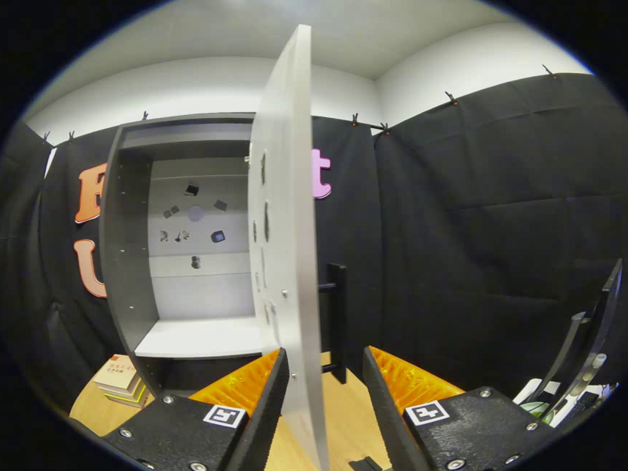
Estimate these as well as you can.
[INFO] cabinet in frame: True.
